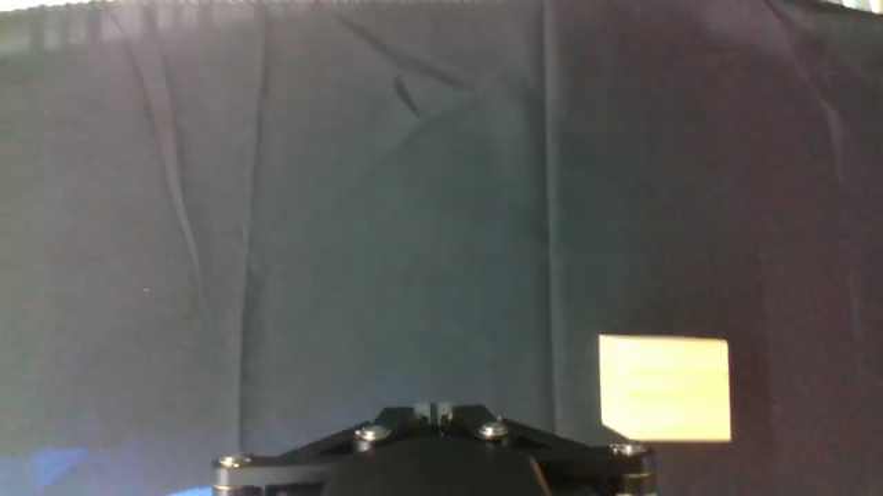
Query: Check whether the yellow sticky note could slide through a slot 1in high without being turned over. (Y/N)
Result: N.
